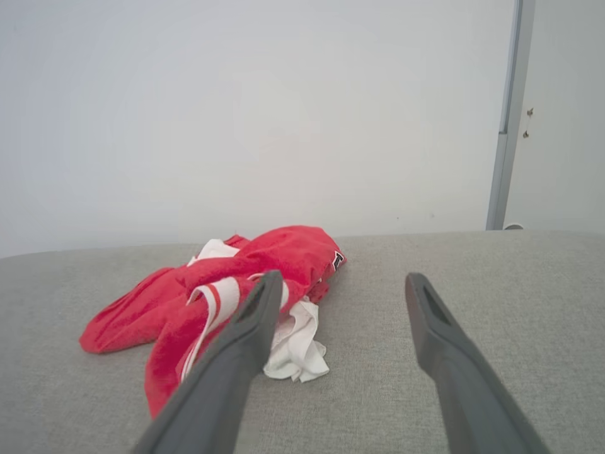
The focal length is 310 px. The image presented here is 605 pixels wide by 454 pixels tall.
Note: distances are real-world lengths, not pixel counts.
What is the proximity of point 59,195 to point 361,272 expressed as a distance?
0.666 meters

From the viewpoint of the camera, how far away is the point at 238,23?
1.588ft

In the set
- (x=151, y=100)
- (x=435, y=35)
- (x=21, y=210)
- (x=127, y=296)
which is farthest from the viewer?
(x=21, y=210)

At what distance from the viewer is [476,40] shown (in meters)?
0.437

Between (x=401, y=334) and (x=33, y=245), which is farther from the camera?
(x=33, y=245)

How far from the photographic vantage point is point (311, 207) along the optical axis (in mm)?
600

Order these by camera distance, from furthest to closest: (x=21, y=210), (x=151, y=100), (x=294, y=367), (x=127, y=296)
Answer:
(x=21, y=210)
(x=151, y=100)
(x=127, y=296)
(x=294, y=367)

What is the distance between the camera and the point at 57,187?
67.5 cm

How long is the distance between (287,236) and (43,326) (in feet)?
0.969

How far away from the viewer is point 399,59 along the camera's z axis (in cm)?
46.8

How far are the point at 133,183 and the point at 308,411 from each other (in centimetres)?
57.9

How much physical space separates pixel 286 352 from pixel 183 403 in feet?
0.552

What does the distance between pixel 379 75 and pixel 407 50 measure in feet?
0.177

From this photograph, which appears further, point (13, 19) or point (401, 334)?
point (13, 19)

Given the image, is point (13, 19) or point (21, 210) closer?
point (13, 19)

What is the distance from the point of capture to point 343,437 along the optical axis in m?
0.197

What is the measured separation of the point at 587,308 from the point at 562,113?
40.8cm

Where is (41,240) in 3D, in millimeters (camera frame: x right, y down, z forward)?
(-582, 31, 747)

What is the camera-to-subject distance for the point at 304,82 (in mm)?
505

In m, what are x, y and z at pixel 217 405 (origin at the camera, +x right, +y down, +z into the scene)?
(-0.019, 0.040, 0.071)

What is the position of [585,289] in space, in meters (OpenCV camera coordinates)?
(0.273, 0.061, 0.268)

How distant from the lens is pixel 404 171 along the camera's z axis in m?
0.539

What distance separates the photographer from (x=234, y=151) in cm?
57.8
